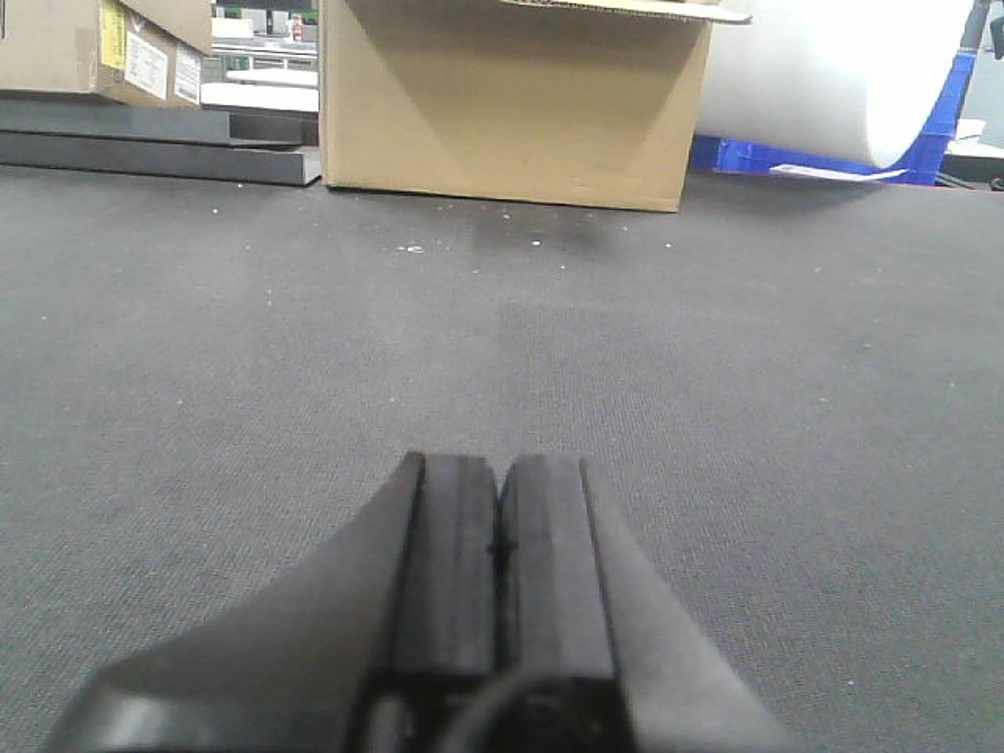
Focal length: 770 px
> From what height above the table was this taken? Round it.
8 inches
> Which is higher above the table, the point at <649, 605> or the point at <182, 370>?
the point at <649, 605>
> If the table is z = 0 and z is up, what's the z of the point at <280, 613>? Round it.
6 inches
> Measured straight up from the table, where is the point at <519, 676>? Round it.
6 inches
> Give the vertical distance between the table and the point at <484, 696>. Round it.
6 inches
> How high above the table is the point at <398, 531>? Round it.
6 inches
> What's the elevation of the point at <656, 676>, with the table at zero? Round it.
6 inches
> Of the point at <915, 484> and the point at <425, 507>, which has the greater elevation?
the point at <425, 507>
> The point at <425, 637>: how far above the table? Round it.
6 inches
